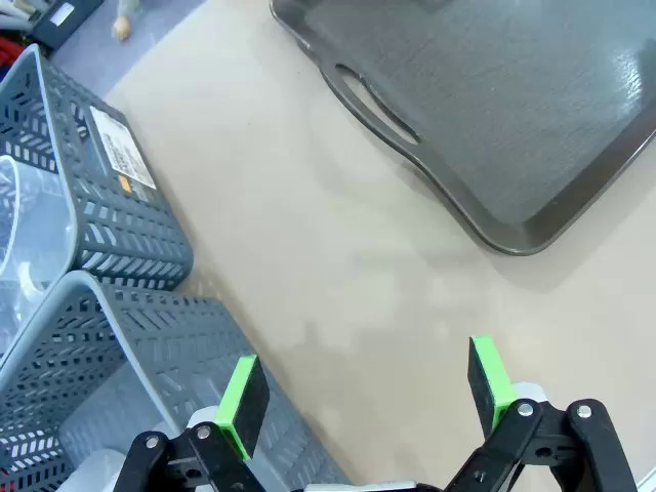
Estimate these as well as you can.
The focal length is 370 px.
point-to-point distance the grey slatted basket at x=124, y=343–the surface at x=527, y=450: 0.15 m
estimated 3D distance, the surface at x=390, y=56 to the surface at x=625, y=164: 0.19 m
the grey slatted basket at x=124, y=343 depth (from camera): 0.14 m
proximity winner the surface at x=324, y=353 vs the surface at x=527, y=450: The surface at x=527, y=450
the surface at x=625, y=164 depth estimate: 0.18 m
